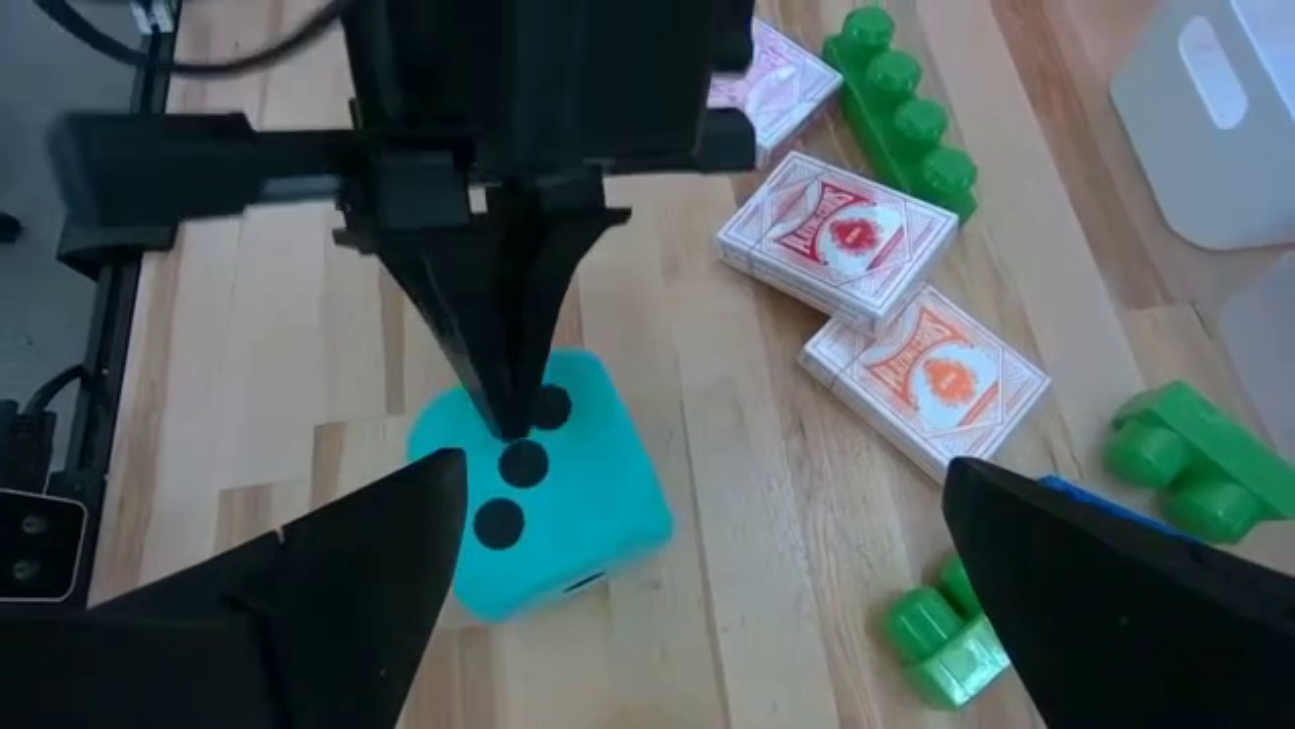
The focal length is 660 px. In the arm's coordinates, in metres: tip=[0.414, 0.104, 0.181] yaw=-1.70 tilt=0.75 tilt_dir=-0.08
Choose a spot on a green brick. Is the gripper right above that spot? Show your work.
Green brick: at (897, 122)
Going straight down, the gripper lands at: (692, 576)
Error right in the picture ≈ 0.106 m
Error up in the picture ≈ 0.214 m
Picture right, in the arm's axes = (cos(yaw), sin(yaw)) = (cos(-1.70), sin(-1.70)) = (-0.129, -0.992)
Picture up, in the arm's axes = (-sin(yaw), cos(yaw)) = (0.992, -0.129)
Move = error right × picture right + error up × picture up = 0.106 × (-0.129, -0.992) + 0.214 × (0.992, -0.129) = (0.199, -0.133) m
New position = tip + move = (0.414, 0.104) + (0.199, -0.133) = (0.613, -0.029) m
Length of the move = √(0.199² + (-0.133)²) = 0.239 m
Lined up (within 0.02 m)? 0.239 ≥ 0.02, so no
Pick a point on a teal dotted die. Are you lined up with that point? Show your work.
Teal dotted die: at (569, 509)
Going straight down, the gripper lands at: (692, 576)
Error right in the picture ≈ -0.042 m
Error up in the picture ≈ 0.015 m
Picture right, in the arm's axes = (cos(yaw), sin(yaw)) = (cos(-1.70), sin(-1.70)) = (-0.129, -0.992)
Picture up, in the arm's axes = (-sin(yaw), cos(yaw)) = (0.992, -0.129)
Move = error right × picture right + error up × picture up = -0.042 × (-0.129, -0.992) + 0.015 × (0.992, -0.129) = (0.020, 0.040) m
New position = tip + move = (0.414, 0.104) + (0.020, 0.040) = (0.434, 0.144) m
Length of the move = √(0.020² + 0.040²) = 0.045 m
Lined up (within 0.02 m)? 0.045 ≥ 0.02, so no
